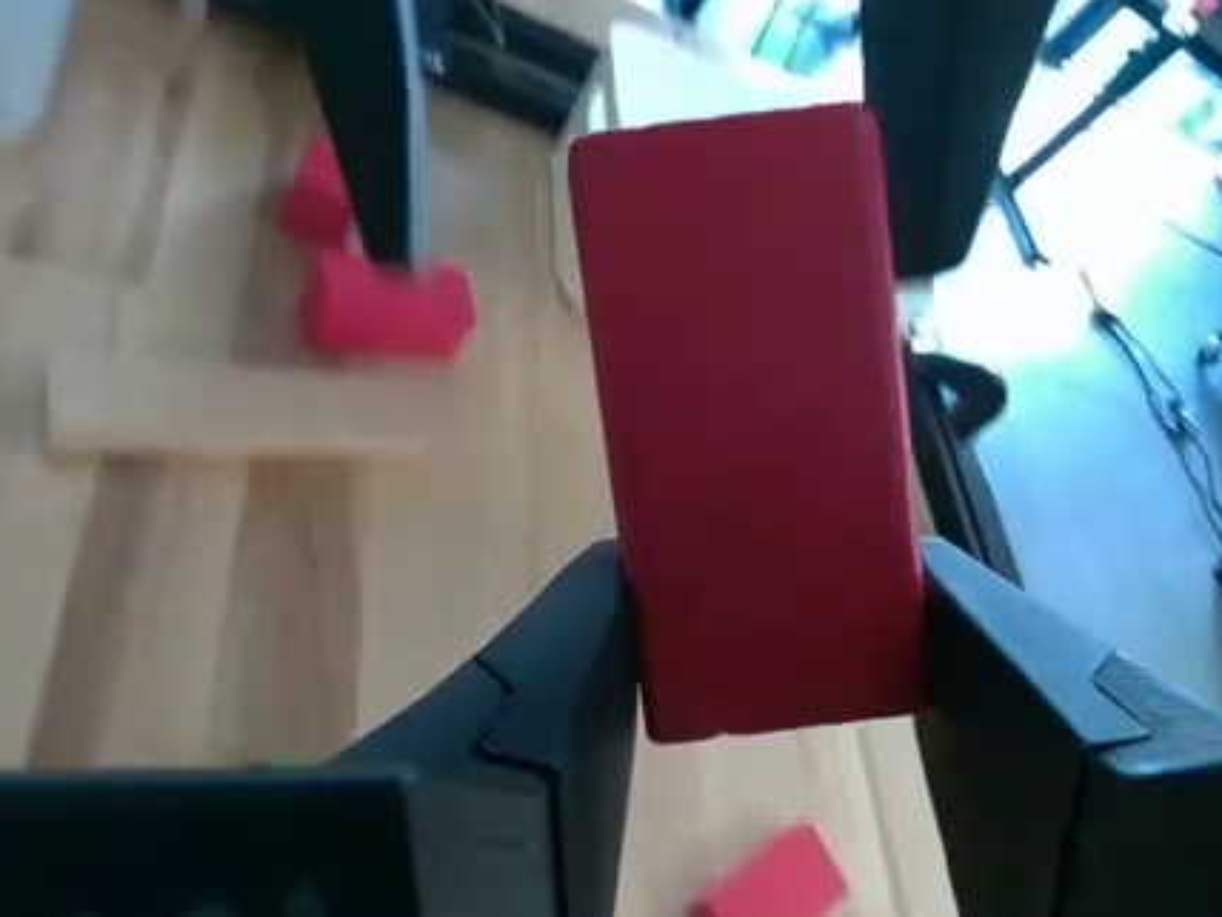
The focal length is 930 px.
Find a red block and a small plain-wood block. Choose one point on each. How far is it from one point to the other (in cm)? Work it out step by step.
Red block: at (726, 207), depth: about 8.6 cm
Small plain-wood block: at (135, 407), depth: about 31.3 cm
Gap across the image: about 19.0 cm
Depth gap = 31.3 - 8.6 = 22.7 cm
Straight-line distance = sqrt(gap across the image^2 + depth gap^2) = sqrt(19.0^2 + 22.7^2) = 29.6 cm
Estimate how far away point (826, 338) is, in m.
0.09
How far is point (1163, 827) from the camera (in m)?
0.05
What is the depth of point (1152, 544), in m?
2.60
